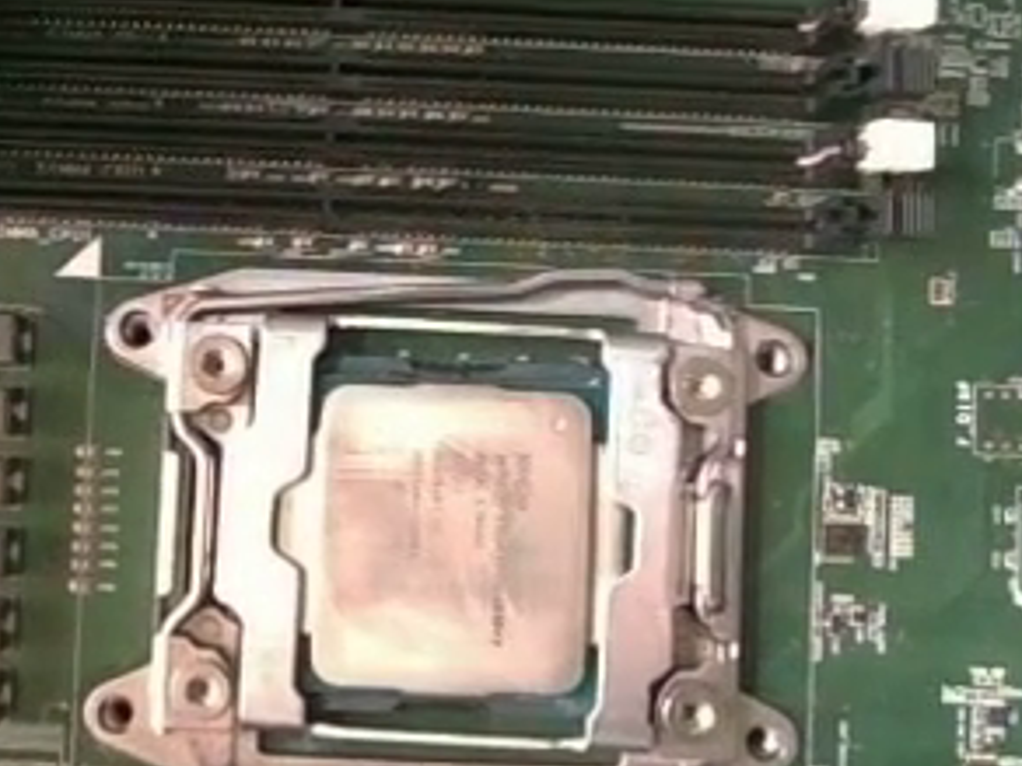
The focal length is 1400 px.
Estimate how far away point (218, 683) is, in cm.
19.4
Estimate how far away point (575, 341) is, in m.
0.204
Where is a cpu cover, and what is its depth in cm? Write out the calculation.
Location: (460, 313)
Edges: (167, 531), (741, 547)
Apparent span = √((741 − 167)² + (547 − 531)²) = 574 px
True span ≈ 8.2 cm
Distance from the camera = focal length × true span / apparent span = 1400 × 8.2 / 574 = 20.0 cm
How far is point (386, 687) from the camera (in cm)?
19.4
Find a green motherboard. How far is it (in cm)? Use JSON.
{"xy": [999, 694], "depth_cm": 20.2}
